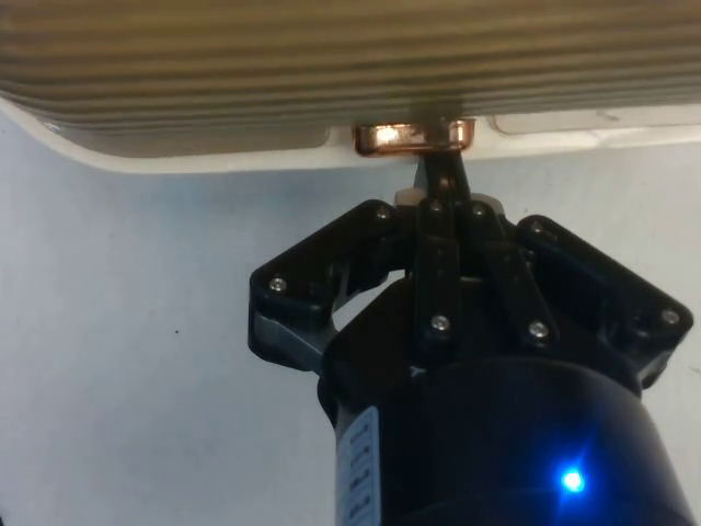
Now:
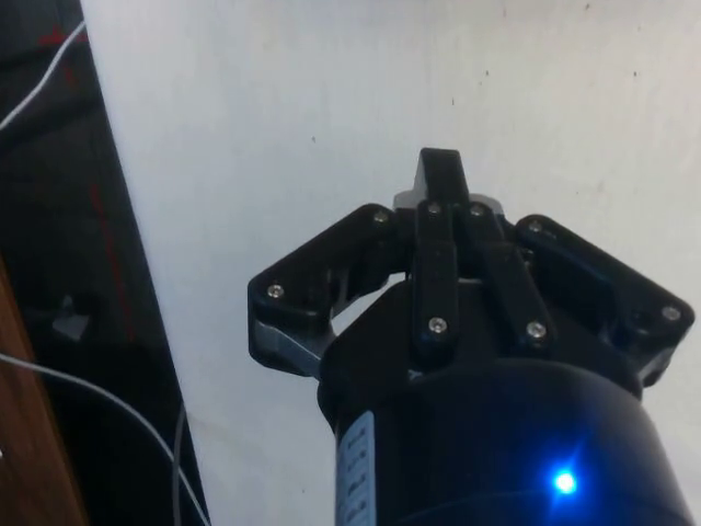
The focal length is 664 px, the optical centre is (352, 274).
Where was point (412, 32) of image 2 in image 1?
[278, 224]
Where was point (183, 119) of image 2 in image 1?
[17, 319]
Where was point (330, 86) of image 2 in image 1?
[190, 280]
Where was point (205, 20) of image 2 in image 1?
[37, 213]
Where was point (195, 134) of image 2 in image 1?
[33, 334]
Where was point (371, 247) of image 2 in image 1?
moved
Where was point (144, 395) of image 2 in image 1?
out of view
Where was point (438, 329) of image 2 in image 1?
moved
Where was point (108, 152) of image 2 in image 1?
out of view
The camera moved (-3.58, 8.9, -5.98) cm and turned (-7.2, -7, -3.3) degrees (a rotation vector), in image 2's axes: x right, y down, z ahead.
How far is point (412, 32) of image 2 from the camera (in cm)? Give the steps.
Match in image 1: (278, 224)
Lens distortion: small
Without the rotation = (278, 224) rotated by (7.2, 7, 3.3) degrees = (364, 137)
Shift in y = 137 - 32 = 105 px
Pixels from centre = 137 - 274 = -137 px
Depth = (focal length * move down - pixels from centre * move ahead) / shift = (664 * 8.9 - (-137) * (-5.98)) / 105 = (5909.6 - 819.26) / 105 = 5090.34 / 105 = 48.5 cm
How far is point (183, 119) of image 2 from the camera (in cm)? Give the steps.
Match in image 1: (17, 319)
Lens distortion: small
Without the rotation = (17, 319) rotated by (7.2, 7, 3.3) degrees = (113, 219)
Shift in y = 219 - 119 = 100 px
Pixels from centre = 219 - 274 = -55 px
Depth = (focal length * move down - pixels from centre * move ahead) / shift = (664 * 8.9 - (-55) * (-5.98)) / 100 = (5909.6 - 328.9) / 100 = 5580.7 / 100 = 55.8 cm
